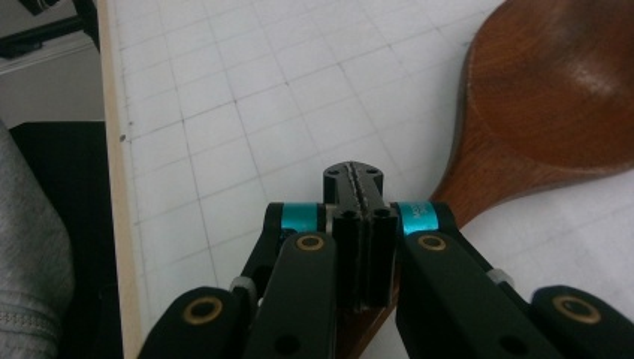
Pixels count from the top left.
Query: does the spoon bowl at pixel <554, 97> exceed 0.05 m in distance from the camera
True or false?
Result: true
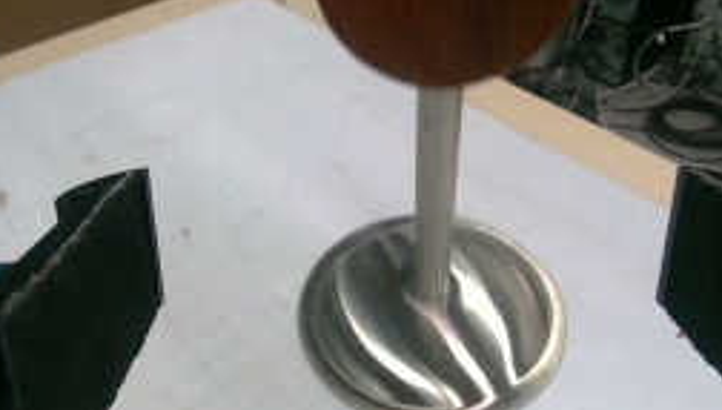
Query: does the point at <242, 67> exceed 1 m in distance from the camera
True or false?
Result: false
